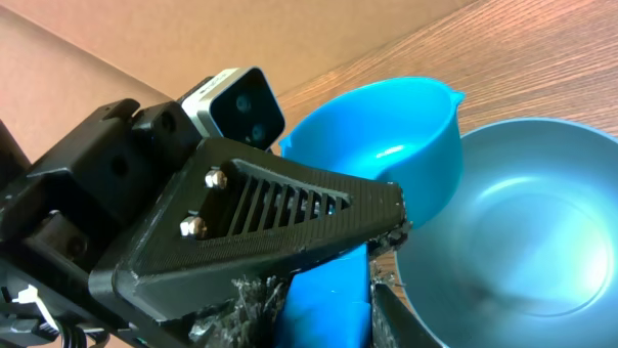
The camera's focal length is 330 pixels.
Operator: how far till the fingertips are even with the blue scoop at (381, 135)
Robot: 4.3in
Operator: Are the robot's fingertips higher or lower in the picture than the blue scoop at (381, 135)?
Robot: Lower
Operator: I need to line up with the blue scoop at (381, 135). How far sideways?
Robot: Right 1.2in
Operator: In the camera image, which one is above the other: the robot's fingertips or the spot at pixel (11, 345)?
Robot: The robot's fingertips
